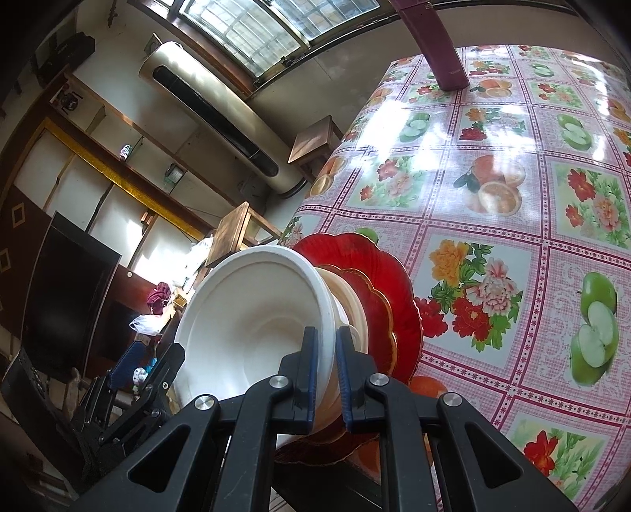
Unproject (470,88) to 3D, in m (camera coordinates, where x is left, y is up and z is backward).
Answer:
(-0.255, 0.315, -0.269)

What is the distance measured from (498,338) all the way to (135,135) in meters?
2.110

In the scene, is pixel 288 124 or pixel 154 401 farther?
pixel 288 124

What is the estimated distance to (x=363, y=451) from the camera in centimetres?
15.4

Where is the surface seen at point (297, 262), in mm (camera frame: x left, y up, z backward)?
(15, 5, -143)

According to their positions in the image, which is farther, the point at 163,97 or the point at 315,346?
the point at 163,97

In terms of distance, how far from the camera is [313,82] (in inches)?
49.52

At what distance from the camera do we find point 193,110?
1277mm

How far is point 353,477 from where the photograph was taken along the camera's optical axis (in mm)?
143

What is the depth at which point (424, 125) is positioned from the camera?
0.953 feet

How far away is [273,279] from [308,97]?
1742 mm

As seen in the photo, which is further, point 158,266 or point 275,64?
point 158,266

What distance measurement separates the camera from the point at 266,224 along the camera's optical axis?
1.394 metres

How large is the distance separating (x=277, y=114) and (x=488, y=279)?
6.621 ft

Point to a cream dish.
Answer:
[353,311]

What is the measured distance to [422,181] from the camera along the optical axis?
248 millimetres

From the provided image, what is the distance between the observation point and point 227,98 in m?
1.321

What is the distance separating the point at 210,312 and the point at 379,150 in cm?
30.7
